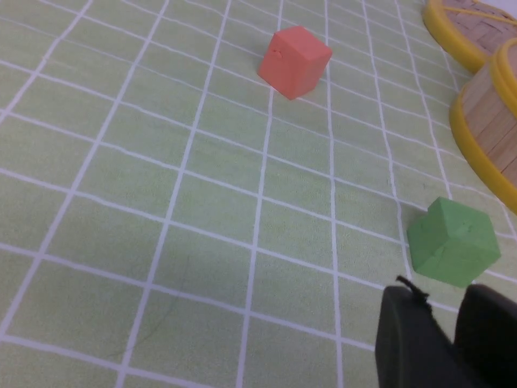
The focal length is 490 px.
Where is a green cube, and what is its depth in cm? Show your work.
Pixel: (451, 236)
Opposite edges: (440, 280), (466, 206)
Size in pixels = √((466 - 440)² + (280 - 206)²) = 78 px
True size ≈ 4.7 cm
Depth = focal length × true size / size in pixels = 490 × 4.7 / 78 = 29.5 cm
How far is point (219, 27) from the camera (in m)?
0.398
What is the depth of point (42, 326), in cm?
19.2
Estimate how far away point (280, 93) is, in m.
0.367
